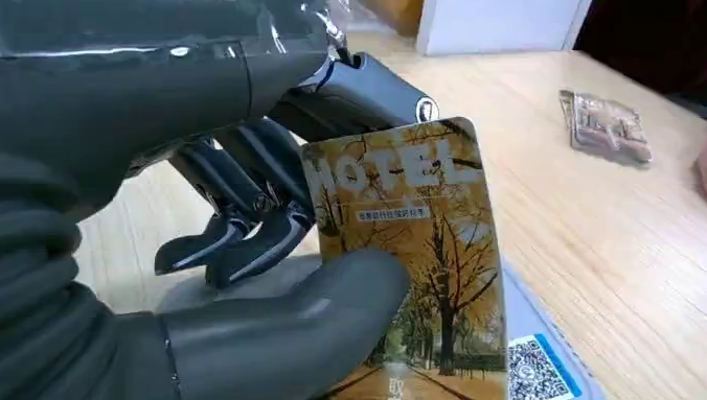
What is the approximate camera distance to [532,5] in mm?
377

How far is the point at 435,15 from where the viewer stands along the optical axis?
1.140ft

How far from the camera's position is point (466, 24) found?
0.362m

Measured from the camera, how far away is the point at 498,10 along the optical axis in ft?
1.201

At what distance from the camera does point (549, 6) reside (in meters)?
0.385

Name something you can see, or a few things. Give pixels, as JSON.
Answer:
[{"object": "hotel card", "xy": [416, 281]}]
